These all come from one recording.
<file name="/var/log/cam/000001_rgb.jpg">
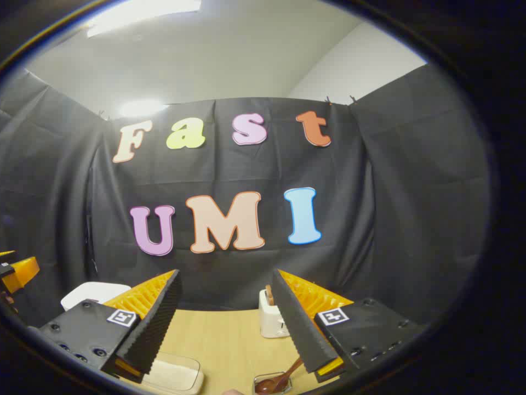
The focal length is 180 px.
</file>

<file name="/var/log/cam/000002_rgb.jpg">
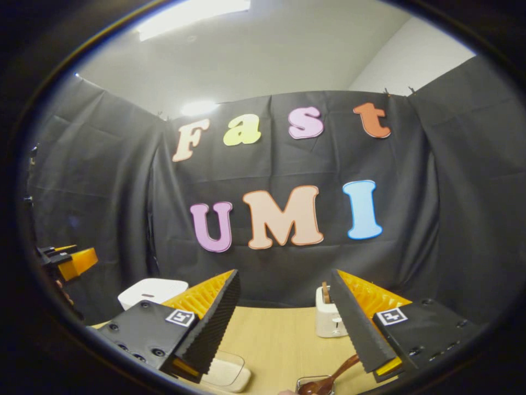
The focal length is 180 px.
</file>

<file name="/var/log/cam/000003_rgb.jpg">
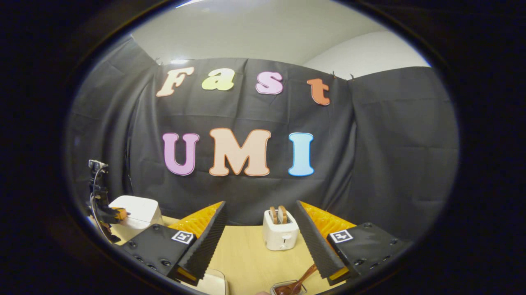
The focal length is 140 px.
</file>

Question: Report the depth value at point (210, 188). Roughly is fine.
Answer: approximately 72cm

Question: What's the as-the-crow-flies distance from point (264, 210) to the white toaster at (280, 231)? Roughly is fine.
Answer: approximately 36cm

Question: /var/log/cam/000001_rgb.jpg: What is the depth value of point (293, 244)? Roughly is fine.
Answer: approximately 84cm

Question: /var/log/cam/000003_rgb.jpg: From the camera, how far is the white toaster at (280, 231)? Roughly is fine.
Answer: approximately 42cm

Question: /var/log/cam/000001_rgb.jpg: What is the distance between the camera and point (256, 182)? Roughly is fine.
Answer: approximately 88cm

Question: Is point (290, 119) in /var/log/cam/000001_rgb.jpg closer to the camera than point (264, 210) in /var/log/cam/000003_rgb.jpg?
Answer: no

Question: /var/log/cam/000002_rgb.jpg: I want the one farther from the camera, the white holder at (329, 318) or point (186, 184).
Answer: point (186, 184)

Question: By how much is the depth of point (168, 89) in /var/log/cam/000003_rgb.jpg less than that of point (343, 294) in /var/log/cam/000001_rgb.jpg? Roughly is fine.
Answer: 14cm

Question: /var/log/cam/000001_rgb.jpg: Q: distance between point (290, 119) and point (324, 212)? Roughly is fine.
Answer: approximately 68cm

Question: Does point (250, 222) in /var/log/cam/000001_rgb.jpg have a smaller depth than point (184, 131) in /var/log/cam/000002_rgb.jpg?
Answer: yes

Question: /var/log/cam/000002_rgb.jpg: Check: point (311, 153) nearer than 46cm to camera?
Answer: no

